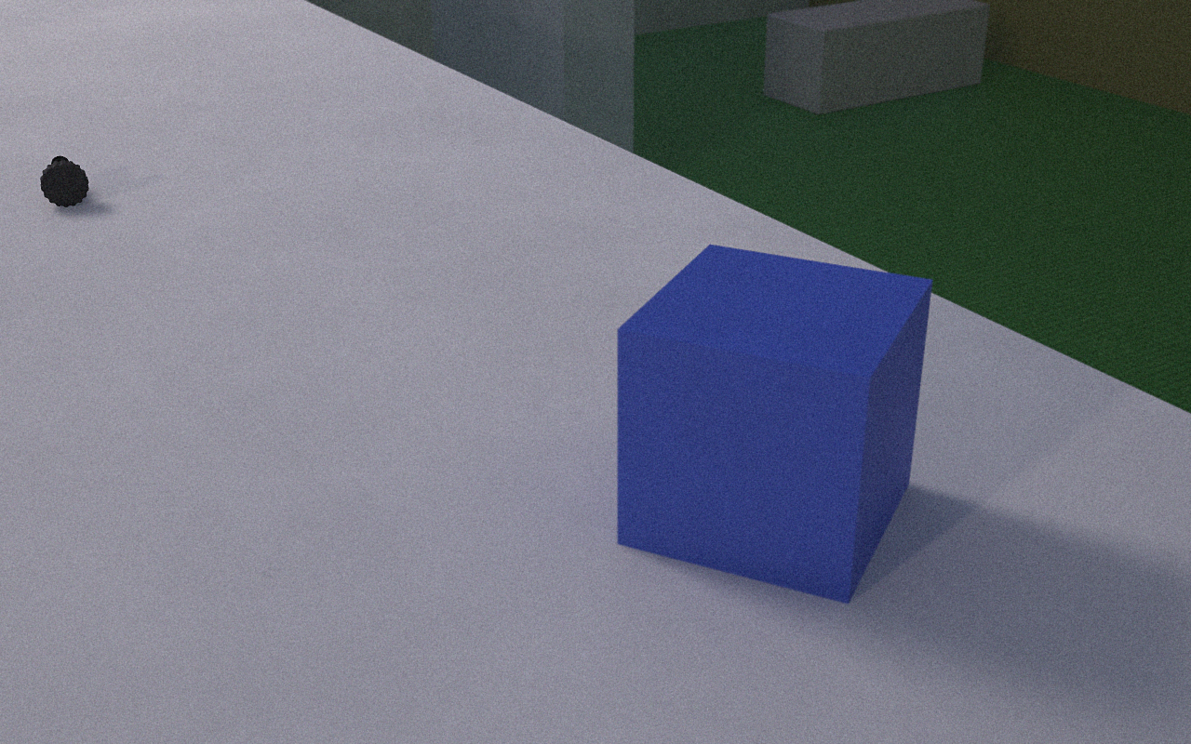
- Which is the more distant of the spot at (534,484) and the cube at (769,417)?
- The spot at (534,484).
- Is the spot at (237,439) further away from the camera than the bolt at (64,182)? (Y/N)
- N.
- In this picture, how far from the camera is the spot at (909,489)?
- 27.2 centimetres.
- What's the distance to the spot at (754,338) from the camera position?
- 23.1 centimetres.
